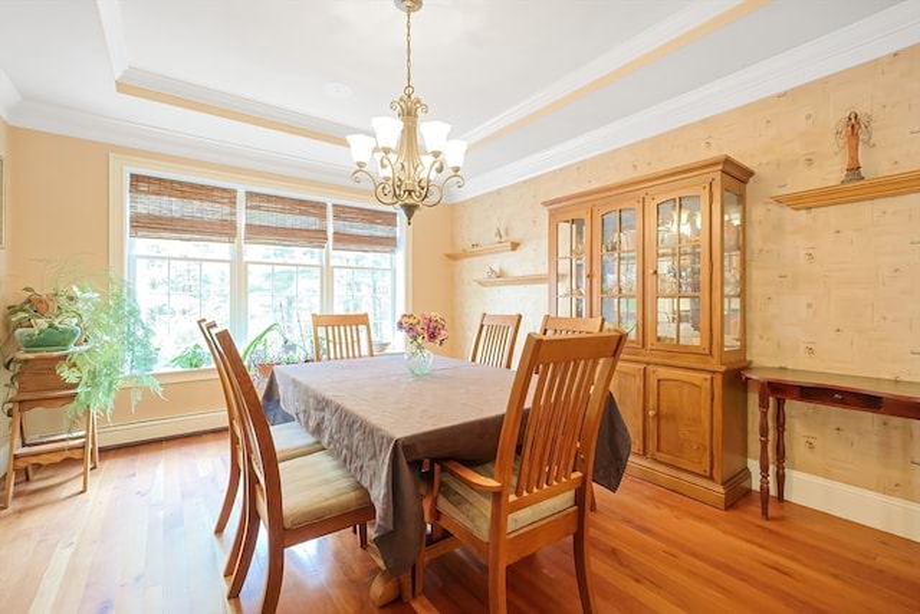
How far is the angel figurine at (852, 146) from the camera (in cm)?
210.7
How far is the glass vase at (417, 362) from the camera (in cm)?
224.0
